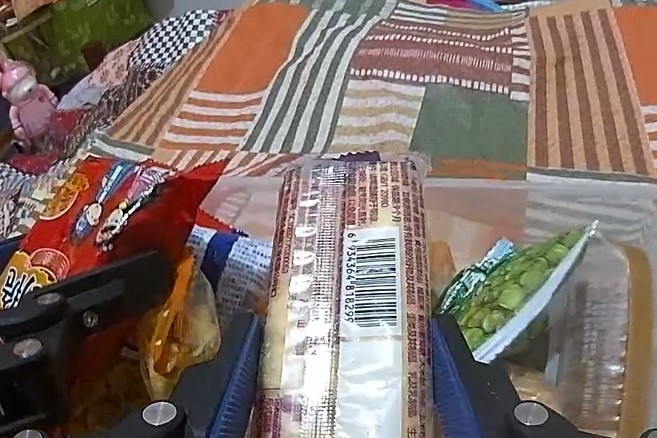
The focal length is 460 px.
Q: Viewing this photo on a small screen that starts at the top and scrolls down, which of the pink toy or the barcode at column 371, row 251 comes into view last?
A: The barcode
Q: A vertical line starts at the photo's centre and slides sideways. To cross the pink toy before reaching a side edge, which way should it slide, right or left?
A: Left
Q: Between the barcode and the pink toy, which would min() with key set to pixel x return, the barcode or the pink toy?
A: The pink toy
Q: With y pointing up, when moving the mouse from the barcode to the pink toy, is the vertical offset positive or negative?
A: Positive
